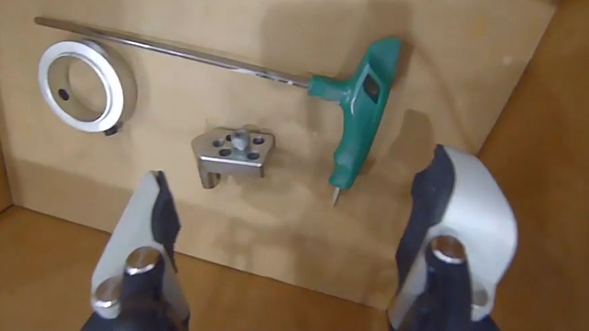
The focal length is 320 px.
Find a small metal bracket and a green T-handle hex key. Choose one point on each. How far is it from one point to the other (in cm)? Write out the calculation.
Small metal bracket: pixel (233, 158), depth: about 16.5 cm
Green T-handle hex key: pixel (363, 108), depth: about 14.9 cm
Difference in the image plane: about 6.7 cm
Depth difference = 16.5 - 14.9 = 1.6 cm
Distance = sqrt(difference in the image plane^2 + depth difference^2) = sqrt(6.7^2 + 1.6^2) = 6.9 cm
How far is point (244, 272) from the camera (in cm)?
23.2
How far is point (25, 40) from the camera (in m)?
0.175
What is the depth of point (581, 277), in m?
0.093
